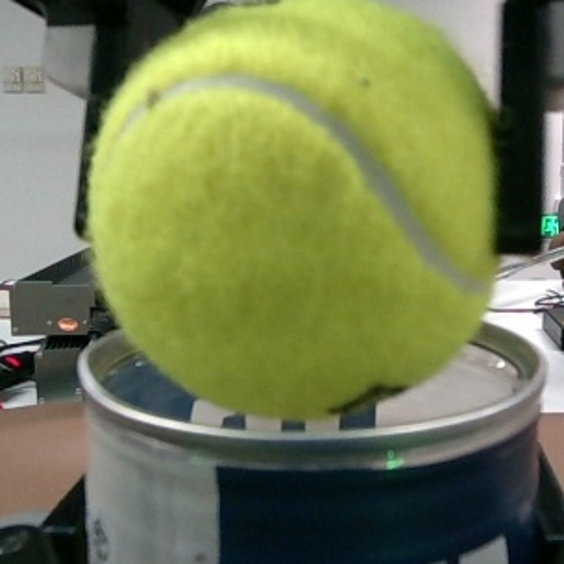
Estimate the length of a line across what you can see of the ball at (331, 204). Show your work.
Physical size: about 5.2 cm
Edge pixels: (89, 209), (494, 202)
Size in pixels = sqrt((494 - 89)^2 + (209 - 202)^2) = 405 px
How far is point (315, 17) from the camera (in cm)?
8.7
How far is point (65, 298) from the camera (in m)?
0.687
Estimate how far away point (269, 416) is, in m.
0.089
